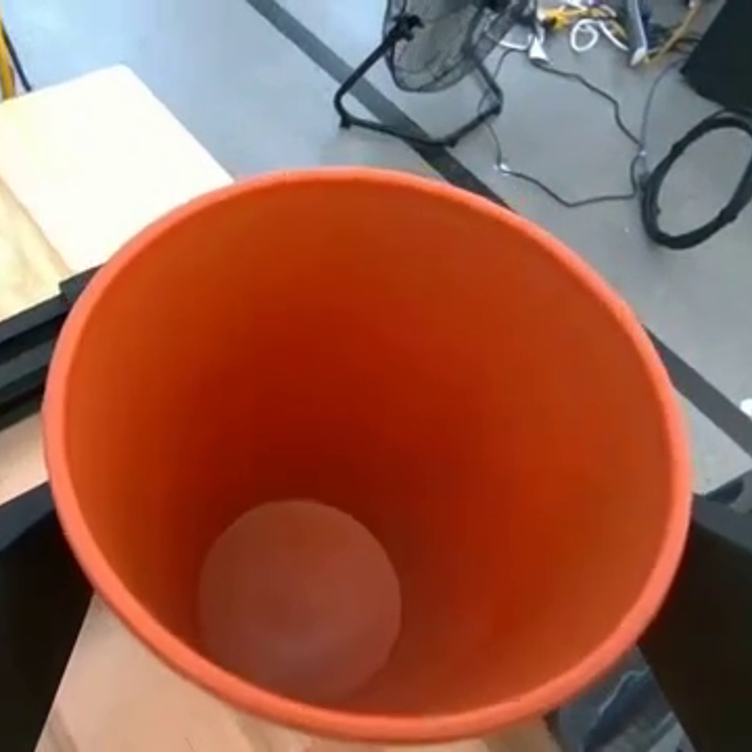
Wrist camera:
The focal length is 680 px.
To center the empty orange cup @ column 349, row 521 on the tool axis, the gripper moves 0.4 cm right and 3.2 cm down.
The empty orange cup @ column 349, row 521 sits 5.5 cm from the gripper's fingertips.
